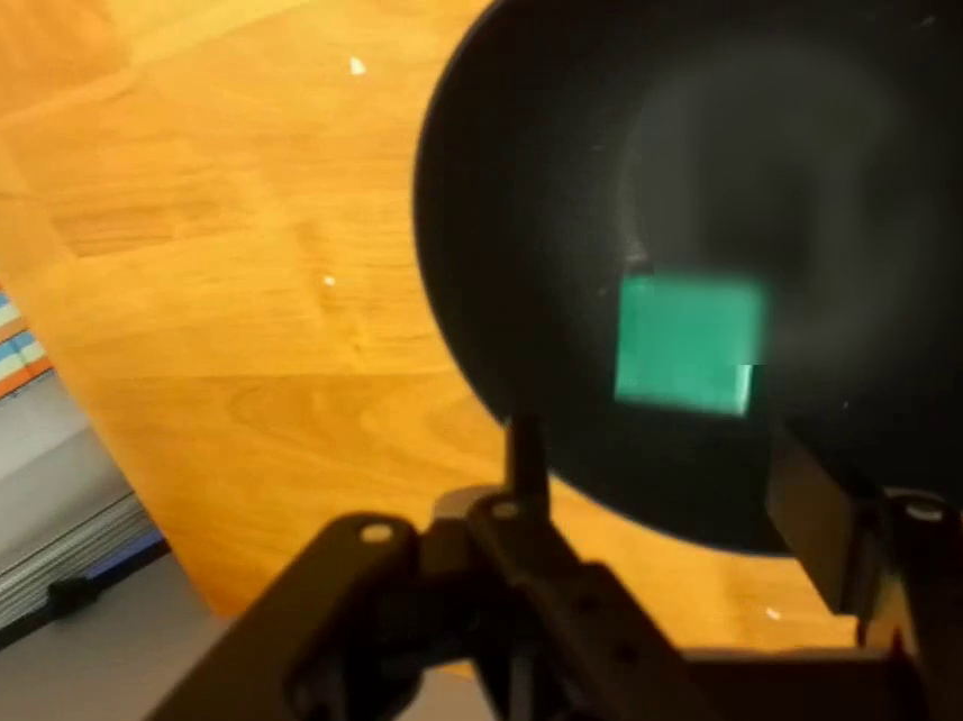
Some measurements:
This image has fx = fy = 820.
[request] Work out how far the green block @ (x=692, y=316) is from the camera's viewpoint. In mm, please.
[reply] 280
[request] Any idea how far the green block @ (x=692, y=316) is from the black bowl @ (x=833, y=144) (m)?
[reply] 0.070
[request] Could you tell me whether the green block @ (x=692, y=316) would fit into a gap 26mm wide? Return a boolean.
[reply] False
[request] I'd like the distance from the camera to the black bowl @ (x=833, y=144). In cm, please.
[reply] 23.6
